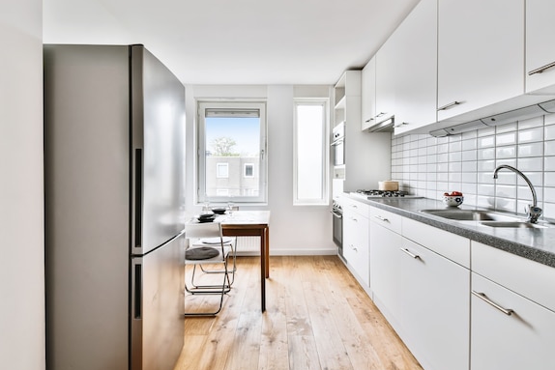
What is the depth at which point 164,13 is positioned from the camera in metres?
2.27

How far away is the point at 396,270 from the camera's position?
198cm

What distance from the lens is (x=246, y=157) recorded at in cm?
424

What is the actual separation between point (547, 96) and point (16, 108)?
2.20m

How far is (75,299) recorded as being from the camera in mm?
1255

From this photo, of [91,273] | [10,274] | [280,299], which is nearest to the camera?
[10,274]

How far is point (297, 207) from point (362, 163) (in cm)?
121

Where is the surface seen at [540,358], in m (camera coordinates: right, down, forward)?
(0.83, 0.55, 0.90)

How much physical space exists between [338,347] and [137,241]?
1580mm

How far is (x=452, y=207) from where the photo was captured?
6.51ft

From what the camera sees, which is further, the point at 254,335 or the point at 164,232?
the point at 254,335

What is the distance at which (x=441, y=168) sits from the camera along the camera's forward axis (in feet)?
7.82

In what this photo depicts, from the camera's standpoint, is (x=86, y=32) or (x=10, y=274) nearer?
(x=10, y=274)

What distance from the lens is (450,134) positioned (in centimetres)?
221

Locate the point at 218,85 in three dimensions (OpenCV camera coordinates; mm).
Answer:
(-910, -1518, 4133)

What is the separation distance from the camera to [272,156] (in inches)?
164

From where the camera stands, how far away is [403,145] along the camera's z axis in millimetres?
3099

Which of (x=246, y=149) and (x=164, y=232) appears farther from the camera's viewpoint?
(x=246, y=149)

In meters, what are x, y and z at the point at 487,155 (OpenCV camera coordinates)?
(1.42, -0.20, 1.89)

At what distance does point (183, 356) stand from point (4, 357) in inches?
43.6

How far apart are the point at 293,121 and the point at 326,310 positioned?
8.81 ft

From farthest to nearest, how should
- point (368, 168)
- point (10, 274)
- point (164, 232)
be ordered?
point (368, 168) > point (164, 232) > point (10, 274)

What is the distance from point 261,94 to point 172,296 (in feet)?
10.7
